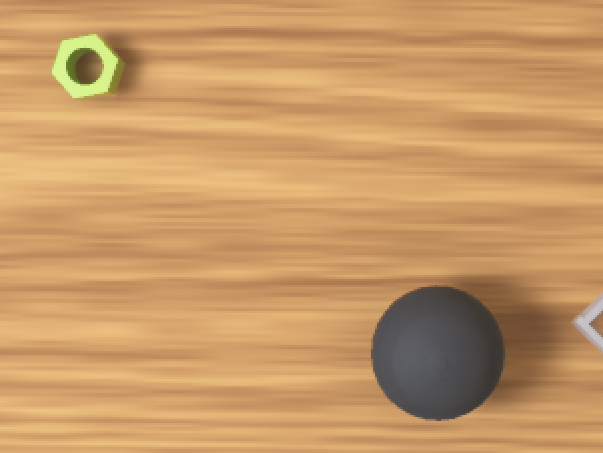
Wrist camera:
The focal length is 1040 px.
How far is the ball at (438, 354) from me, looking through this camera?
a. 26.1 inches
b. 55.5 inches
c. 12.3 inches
c. 12.3 inches

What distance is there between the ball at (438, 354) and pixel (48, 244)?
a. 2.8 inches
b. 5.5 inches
b. 5.5 inches

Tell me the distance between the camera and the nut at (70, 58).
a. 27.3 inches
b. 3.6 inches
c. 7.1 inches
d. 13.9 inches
d. 13.9 inches

